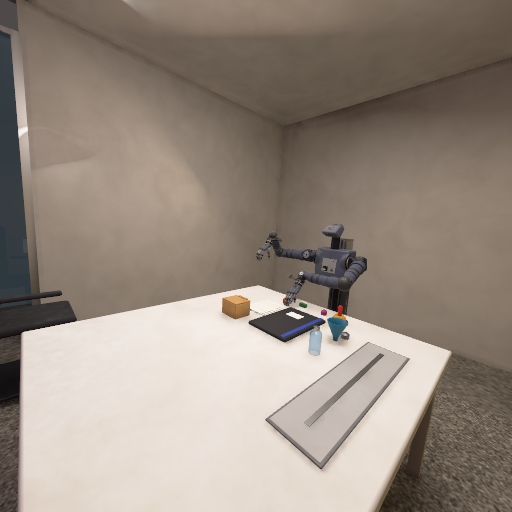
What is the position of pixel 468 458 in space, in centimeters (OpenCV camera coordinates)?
(128.4, 122.4, 145.3)

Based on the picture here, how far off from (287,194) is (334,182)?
90.3 cm

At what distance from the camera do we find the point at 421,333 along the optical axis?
9.572 ft

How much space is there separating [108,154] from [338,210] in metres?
3.006

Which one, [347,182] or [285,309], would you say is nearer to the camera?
[285,309]

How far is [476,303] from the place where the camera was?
2.541 meters

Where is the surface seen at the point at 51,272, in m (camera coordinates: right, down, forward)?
(-1.999, 0.161, 2.351)

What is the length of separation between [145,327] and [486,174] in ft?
11.018

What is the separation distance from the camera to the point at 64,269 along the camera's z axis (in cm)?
241.7

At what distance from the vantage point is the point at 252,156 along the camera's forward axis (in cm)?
385.5

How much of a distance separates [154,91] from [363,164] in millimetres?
2756

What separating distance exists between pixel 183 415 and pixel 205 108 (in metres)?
3.489

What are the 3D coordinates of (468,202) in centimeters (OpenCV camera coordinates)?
(224.4, -56.5, 254.0)

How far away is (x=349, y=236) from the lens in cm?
349.6

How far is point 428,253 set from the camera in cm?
281.9

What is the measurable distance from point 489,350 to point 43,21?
5204mm

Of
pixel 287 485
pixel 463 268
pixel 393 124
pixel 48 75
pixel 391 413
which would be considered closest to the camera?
pixel 287 485

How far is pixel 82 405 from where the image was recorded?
2.459ft

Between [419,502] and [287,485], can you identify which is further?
[419,502]

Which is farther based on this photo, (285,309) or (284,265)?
(284,265)

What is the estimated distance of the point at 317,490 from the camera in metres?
0.552

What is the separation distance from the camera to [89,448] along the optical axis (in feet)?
2.022

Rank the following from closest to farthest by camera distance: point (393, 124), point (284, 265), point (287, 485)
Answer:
1. point (287, 485)
2. point (393, 124)
3. point (284, 265)
